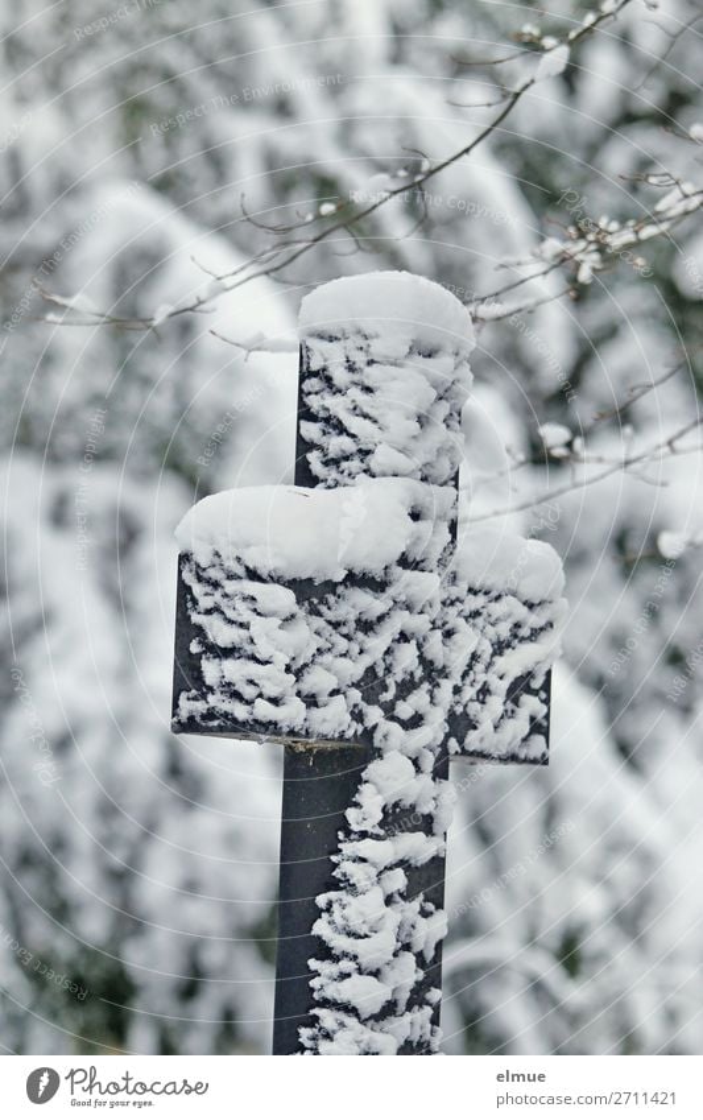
Estimate depth: the vertical post of cross. Tell me briefly. -> Approximately 1.92 metres.
What's the distance to pixel column 528, row 565 from the camera position? Tell me briefly. -> Roughly 2.09 metres.
Camera distance of pixel column 379, row 916? Tell me briefly. -> Looks like 1.82 metres.
Between pixel column 396, row 749 and the vertical post of cross @ column 352, row 442, what's the distance? Tell me briefly. -> About 0.31 metres, straight-line.
